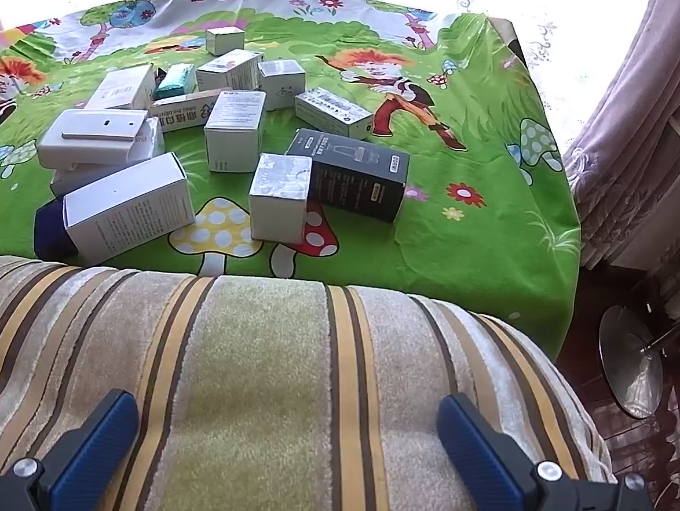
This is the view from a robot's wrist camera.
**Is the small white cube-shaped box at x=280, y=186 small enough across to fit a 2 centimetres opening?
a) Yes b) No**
b

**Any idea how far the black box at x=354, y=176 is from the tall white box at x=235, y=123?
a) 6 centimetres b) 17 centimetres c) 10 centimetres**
c

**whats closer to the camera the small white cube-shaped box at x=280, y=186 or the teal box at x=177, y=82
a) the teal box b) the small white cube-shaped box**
b

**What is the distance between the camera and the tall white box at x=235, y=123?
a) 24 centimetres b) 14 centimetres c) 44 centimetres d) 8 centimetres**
a

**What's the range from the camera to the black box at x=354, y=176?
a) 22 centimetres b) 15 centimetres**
a

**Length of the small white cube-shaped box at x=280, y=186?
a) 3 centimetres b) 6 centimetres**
b

